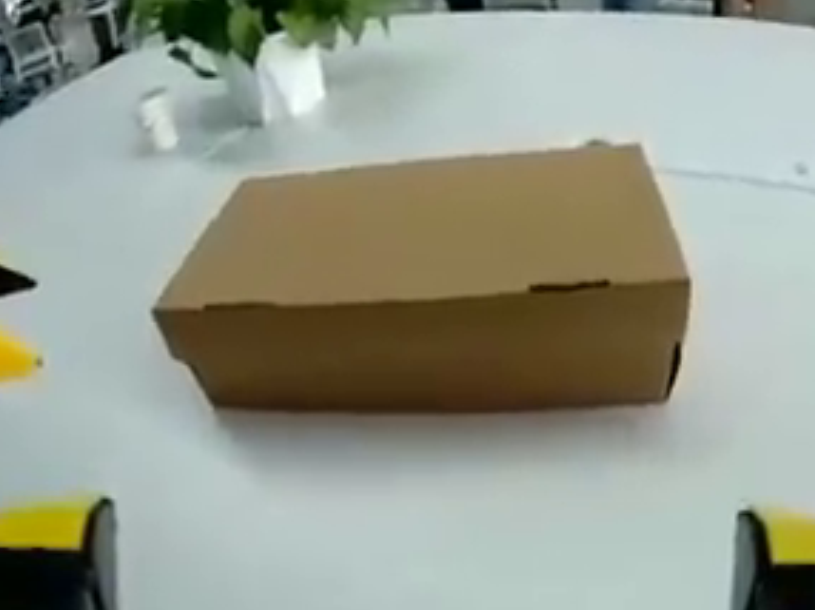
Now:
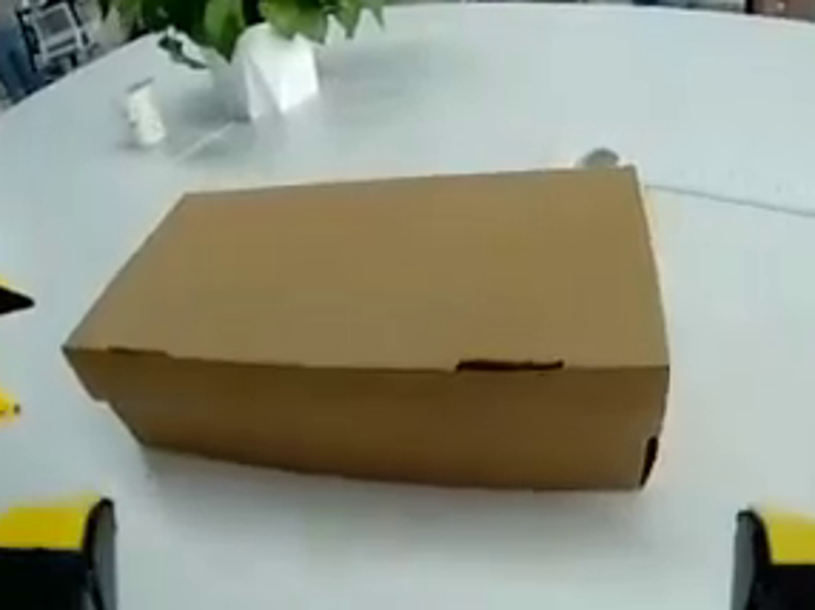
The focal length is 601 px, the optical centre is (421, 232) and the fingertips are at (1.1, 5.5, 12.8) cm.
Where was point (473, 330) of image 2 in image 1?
[520, 268]
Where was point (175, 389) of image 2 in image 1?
[251, 343]
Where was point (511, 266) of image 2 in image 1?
[549, 219]
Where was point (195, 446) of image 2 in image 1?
[257, 399]
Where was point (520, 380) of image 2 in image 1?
[566, 302]
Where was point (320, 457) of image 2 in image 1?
[375, 396]
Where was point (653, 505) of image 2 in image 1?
[676, 416]
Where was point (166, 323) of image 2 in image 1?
[253, 282]
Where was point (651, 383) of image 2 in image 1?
[675, 296]
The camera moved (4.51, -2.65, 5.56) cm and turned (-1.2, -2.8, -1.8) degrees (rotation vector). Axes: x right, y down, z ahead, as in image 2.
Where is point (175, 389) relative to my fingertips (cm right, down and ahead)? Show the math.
In image 1: (251, 343)
Lens distortion: too large to triangulate
Depth by eye ~ 27.5 cm
Right of the camera ~ -12.3 cm
Down from the camera ~ 7.8 cm
From the fingertips = (right, down, depth) - fingertips = (-12.3, 7.8, 27.5) - (1.1, 5.5, 12.8) = (-13.4, 2.3, 14.7) cm
Would the fingertips close on that exact spot? no
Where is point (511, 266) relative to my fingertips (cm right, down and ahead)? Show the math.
In image 1: (549, 219)
Lens distortion: small
Without the rotation = (549, 219) rotated by (1.2, 2.8, 1.8) degrees = (581, 211)
Shift in x = 581 - 511 = 70 px
Pixels from centre = 581 - 421 = 160 px
Depth = (focal length * move right - pixels from centre * move ahead) / shift = (601 * 4.51 - 160 * 5.56) / 70 = (2710.51 - 889.6) / 70 = 1820.91 / 70 = 26.0 cm
Right of the camera = (x - centre x) * depth / focal length = (511 - 421) * 26.0 / 601 = 3.9 cm
Down from the camera = (y - centre y) * depth / focal length = (266 - 232) * 26.0 / 601 = 1.5 cm
From the fingertips = (right, down, depth) - fingertips = (3.9, 1.5, 26.0) - (1.1, 5.5, 12.8) = (2.8, -4.0, 13.2) cm
Would the fingertips close on that exact spot? no
